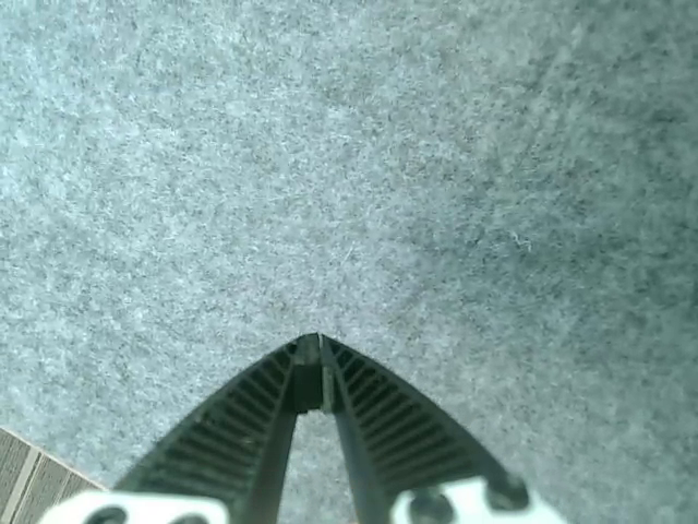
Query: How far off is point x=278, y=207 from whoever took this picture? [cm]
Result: 19.1
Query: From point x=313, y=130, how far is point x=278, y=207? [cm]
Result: 3.2
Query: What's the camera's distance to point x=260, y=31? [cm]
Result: 18.2
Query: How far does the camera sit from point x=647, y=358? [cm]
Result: 17.7
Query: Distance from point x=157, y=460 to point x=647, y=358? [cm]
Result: 16.7
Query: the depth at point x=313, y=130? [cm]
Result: 18.4
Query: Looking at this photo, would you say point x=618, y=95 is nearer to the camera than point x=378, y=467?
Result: No.
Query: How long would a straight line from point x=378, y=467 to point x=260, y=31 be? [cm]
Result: 15.8
